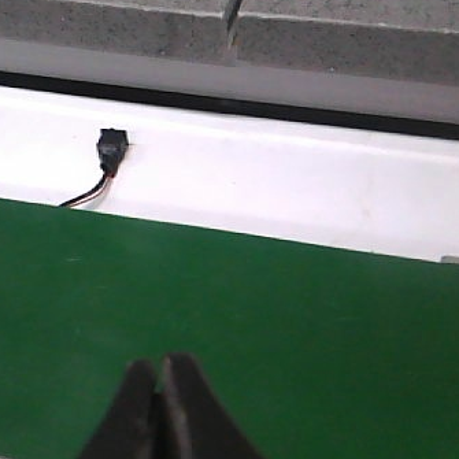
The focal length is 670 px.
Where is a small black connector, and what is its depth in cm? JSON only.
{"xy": [114, 140], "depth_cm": 50.7}
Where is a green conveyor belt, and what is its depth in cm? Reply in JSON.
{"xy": [419, 393], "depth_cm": 30.4}
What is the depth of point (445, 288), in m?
0.34
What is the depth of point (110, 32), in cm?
49.8
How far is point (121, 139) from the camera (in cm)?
50.9
